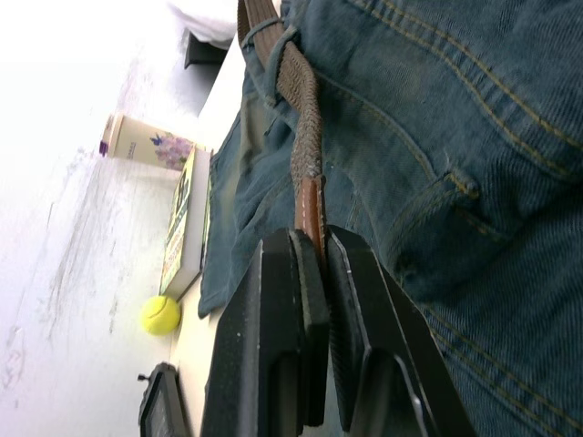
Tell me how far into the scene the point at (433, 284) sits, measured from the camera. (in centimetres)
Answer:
About 12.5 cm from the camera.
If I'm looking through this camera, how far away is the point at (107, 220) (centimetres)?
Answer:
65.9 cm, roughly.
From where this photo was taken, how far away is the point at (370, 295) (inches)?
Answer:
Estimated at 2.6 in.
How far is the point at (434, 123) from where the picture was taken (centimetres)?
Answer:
Maybe 13.3 cm.
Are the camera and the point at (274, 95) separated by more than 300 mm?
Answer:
No.
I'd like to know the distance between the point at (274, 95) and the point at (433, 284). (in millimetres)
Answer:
The distance is about 124 mm.
